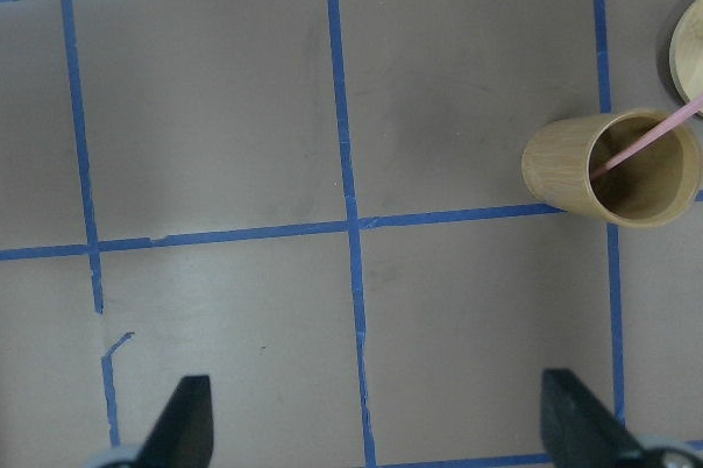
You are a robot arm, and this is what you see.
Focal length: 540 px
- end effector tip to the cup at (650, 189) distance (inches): 13.5
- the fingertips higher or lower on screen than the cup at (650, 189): lower
